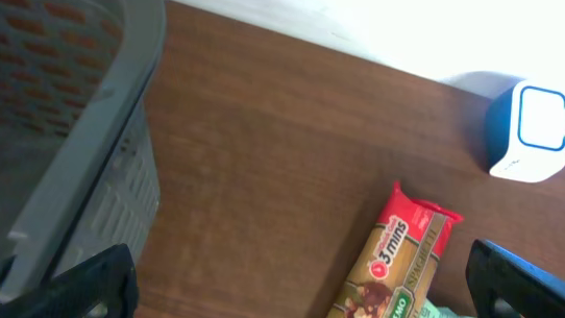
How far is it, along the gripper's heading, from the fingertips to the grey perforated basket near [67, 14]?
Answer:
about 6.6 in
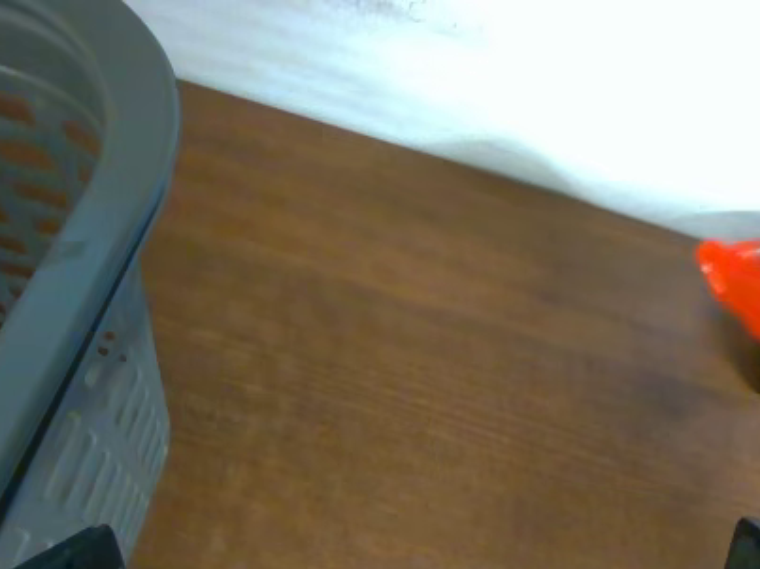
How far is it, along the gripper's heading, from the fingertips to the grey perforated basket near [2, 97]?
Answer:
about 6.4 in
